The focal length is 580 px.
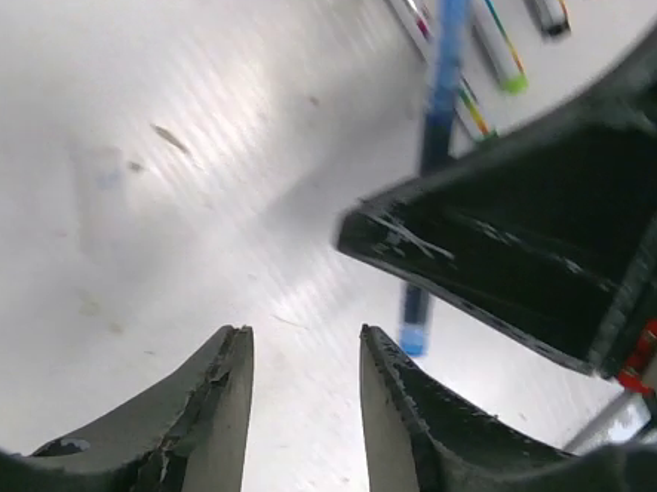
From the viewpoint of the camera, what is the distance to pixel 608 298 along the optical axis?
14.4 cm

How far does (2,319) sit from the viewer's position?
19.7 centimetres

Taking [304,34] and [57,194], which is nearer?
[57,194]

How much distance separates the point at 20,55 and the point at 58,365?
0.354 feet

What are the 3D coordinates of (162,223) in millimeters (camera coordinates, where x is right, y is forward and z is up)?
(-61, 213, 8)

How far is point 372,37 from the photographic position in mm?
233

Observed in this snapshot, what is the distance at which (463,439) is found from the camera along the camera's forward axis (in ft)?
0.253

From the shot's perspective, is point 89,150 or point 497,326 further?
point 89,150

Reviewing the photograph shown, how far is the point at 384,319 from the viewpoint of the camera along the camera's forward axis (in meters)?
0.253

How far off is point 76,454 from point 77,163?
0.507 feet

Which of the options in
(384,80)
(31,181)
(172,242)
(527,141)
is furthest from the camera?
(384,80)

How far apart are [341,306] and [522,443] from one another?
0.171 m

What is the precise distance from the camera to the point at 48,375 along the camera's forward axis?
20.5 centimetres

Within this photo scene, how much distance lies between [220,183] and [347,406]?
0.112m

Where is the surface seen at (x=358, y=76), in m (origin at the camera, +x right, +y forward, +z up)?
(0.012, 0.233, 0.067)

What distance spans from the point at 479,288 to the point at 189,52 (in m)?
0.131

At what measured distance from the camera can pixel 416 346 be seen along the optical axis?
0.191 meters

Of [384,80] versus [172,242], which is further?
[384,80]

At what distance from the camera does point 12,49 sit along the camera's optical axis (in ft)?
0.616

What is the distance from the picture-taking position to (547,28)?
25.8cm

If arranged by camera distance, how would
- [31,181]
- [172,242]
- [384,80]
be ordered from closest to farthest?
[31,181] → [172,242] → [384,80]

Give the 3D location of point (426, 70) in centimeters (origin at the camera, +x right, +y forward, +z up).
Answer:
(4.0, 24.4, 7.2)
